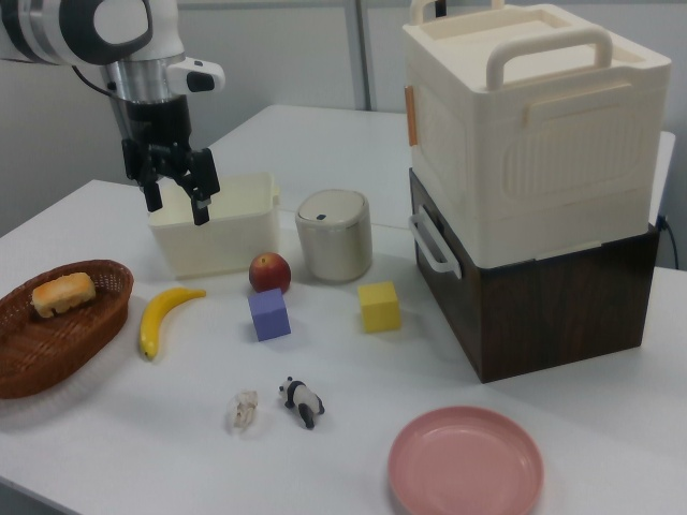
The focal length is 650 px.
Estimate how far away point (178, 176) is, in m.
0.83
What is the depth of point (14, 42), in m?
0.70
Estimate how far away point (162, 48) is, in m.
0.76
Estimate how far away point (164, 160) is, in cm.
82.6
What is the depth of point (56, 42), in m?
0.66
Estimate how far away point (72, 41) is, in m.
0.66
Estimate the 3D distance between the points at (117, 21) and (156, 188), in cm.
27.2
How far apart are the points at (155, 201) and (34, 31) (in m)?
0.29
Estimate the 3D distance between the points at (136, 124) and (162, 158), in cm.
5.2
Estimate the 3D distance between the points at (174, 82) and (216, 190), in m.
0.14
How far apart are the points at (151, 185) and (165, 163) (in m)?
0.08
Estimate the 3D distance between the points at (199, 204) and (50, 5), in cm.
28.7
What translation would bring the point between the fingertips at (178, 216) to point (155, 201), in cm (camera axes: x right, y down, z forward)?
-3.7, -2.2, 1.5
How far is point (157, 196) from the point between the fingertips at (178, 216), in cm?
4.7
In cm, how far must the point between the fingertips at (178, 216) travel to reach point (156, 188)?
5.4
